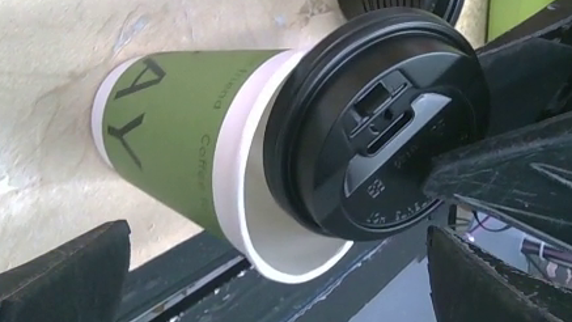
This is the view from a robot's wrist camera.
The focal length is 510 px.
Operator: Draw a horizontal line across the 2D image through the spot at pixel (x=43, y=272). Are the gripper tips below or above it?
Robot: above
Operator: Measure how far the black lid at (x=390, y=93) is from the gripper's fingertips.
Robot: 5.4 centimeters
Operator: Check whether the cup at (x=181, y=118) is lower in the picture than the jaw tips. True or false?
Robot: false
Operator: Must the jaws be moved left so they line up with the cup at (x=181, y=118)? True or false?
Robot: true
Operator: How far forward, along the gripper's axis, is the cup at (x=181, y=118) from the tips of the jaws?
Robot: 4.4 centimeters
